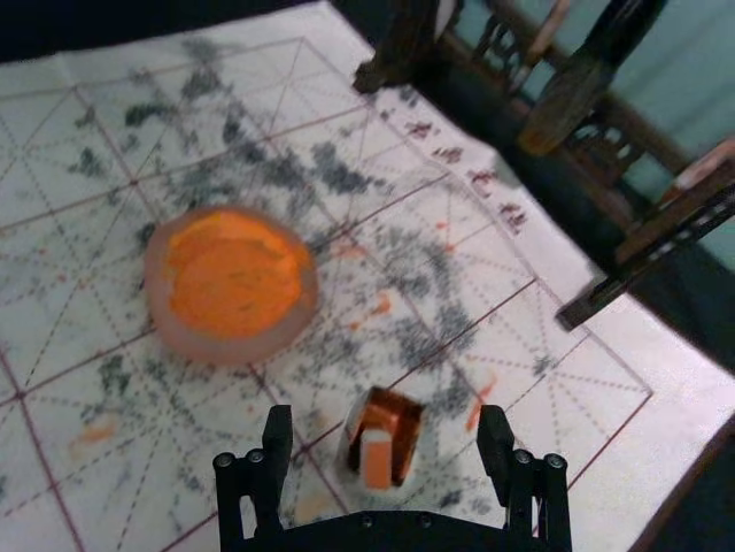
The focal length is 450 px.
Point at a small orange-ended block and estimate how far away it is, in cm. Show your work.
Position in the image: (376, 462)
Edges: (361, 458), (391, 459)
Size in pixels = √((391 - 361)² + (459 - 458)²) = 30 px
Physical size ≈ 1.1 cm
Distance = focal length × physical size / size in pixels = 450 × 1.1 / 30 = 16.5 cm
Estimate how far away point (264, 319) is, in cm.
24.4
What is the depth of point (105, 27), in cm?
35.9
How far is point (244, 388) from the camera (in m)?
0.236
